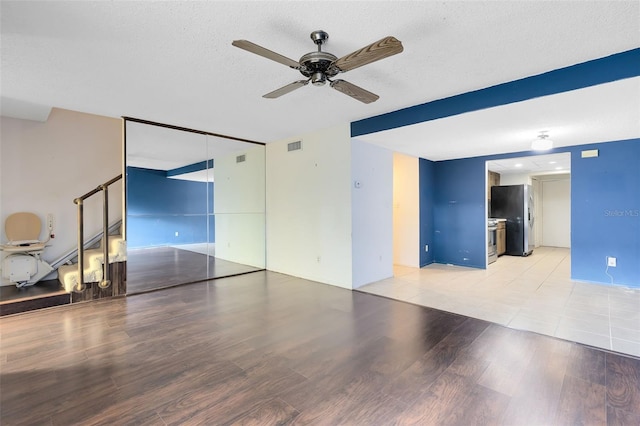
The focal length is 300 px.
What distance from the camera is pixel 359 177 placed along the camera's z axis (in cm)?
475

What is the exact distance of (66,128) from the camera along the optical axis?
4535mm

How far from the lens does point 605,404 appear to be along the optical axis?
1878mm

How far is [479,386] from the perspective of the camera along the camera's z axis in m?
2.07

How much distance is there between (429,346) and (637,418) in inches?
50.7

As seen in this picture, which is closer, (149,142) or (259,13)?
(259,13)

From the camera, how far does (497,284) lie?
482 centimetres

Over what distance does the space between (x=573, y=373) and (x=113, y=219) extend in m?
5.75

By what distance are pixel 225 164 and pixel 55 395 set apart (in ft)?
14.3

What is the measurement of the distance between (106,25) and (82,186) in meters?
3.52

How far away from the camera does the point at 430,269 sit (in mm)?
6027

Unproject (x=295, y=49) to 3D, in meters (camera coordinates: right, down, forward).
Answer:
(-0.20, -1.34, 2.42)

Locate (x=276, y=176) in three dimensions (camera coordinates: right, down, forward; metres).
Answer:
(-0.85, -0.71, 5.77)

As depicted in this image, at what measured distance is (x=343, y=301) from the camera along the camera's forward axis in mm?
4012

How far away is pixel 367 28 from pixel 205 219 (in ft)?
14.4

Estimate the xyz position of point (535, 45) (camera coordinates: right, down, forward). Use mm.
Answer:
(1713, -1332, 2348)

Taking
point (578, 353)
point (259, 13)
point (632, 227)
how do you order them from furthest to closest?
1. point (632, 227)
2. point (578, 353)
3. point (259, 13)

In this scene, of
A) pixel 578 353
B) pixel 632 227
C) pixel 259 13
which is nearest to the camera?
pixel 259 13

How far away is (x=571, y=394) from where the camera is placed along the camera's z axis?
78.1 inches

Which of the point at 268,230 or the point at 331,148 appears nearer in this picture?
the point at 331,148

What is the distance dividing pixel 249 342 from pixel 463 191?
543 cm

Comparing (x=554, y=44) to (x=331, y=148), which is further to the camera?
(x=331, y=148)

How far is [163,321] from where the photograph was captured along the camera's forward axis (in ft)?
10.8
